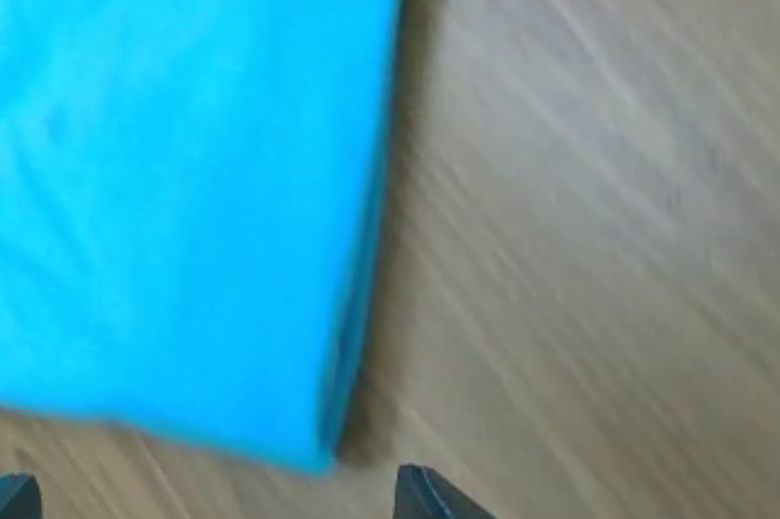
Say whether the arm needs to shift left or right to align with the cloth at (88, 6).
left
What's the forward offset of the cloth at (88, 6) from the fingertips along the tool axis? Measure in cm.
19.0 cm
